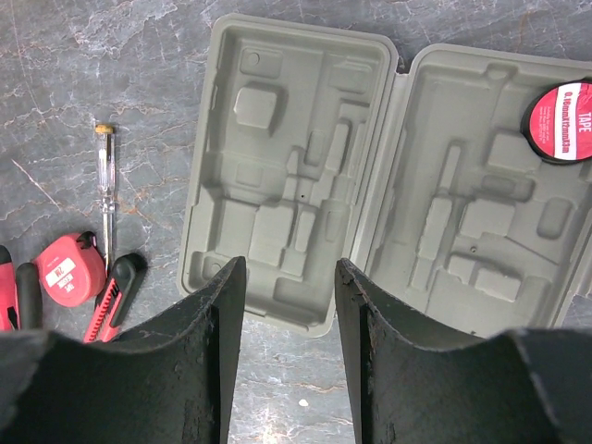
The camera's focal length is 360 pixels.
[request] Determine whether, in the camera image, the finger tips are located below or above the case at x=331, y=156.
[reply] below
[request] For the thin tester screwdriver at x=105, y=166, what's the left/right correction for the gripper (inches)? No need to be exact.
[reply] 6 to the left
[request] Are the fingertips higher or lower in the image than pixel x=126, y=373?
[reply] higher
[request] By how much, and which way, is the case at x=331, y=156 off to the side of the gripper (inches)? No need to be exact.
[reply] 1 to the right
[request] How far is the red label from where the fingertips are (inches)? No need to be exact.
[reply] 7
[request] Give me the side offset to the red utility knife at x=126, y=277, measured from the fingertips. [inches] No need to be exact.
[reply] 5 to the left
